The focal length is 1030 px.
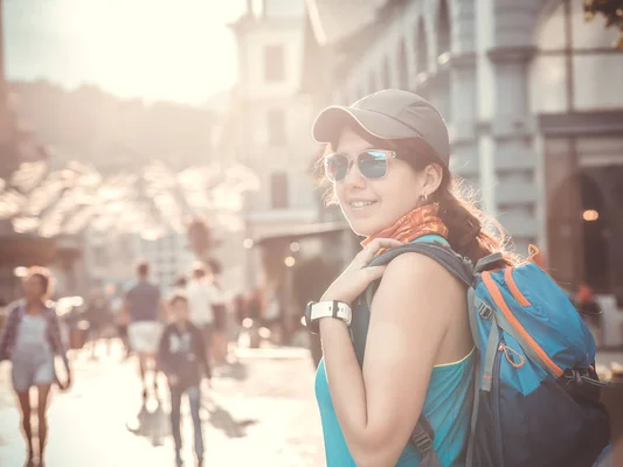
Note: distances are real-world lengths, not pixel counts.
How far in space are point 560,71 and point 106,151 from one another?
5990 cm

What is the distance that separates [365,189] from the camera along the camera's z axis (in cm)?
248

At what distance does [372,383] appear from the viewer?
215 centimetres

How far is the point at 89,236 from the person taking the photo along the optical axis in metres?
72.5

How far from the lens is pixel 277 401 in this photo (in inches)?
572

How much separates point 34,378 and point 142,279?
6022mm

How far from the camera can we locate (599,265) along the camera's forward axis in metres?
20.6

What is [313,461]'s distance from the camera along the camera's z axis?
9.11m

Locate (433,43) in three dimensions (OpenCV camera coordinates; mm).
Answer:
(2577, -4026, 21864)

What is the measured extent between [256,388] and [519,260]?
1417 centimetres

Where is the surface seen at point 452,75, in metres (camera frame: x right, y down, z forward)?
(2.68, -3.00, 19.52)

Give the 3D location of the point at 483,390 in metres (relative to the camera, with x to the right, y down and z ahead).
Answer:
(0.37, 0.34, 2.21)

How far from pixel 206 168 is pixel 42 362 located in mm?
37498

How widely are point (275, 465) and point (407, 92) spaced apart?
6.96m

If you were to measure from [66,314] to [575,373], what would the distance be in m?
29.1

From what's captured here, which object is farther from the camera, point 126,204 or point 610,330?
point 126,204

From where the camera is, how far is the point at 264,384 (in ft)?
55.8

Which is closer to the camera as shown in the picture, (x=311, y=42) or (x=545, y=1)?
(x=545, y=1)

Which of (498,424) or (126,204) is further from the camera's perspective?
(126,204)

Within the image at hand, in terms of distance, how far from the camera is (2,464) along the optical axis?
960 cm

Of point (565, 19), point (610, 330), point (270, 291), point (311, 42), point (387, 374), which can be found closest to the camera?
point (387, 374)

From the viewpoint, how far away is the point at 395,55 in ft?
88.4

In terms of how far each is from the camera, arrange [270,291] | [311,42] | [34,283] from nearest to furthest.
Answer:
[34,283]
[270,291]
[311,42]
